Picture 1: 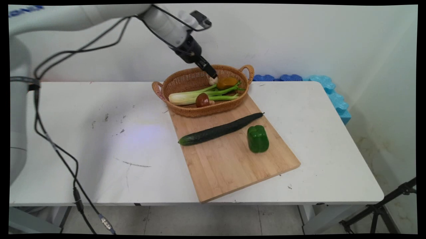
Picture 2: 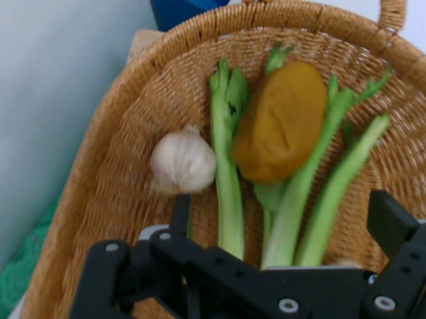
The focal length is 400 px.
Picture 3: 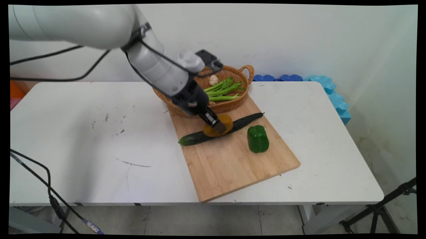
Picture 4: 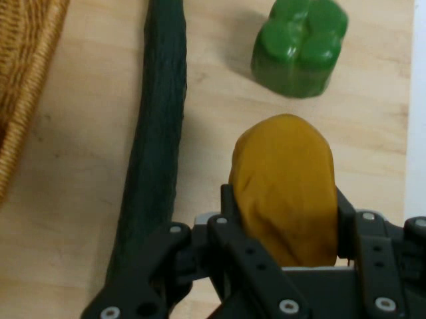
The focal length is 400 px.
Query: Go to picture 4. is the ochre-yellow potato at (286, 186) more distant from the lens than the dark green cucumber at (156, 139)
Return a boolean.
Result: false
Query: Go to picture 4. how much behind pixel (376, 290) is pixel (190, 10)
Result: Estimated 256 millimetres.
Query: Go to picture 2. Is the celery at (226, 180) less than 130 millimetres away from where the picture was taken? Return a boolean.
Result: false
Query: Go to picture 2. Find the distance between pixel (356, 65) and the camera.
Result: Roughly 310 millimetres.
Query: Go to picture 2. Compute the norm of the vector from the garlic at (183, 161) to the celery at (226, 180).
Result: The distance is about 39 millimetres.
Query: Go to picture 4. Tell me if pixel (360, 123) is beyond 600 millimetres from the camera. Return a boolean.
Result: false
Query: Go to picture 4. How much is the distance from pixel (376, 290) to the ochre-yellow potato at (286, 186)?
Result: Close to 73 millimetres.
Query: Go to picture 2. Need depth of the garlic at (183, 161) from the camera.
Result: Depth: 294 millimetres.
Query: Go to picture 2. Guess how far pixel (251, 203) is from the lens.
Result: 321 millimetres, roughly.
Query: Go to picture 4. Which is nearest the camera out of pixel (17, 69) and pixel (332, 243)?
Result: Closer: pixel (332, 243)
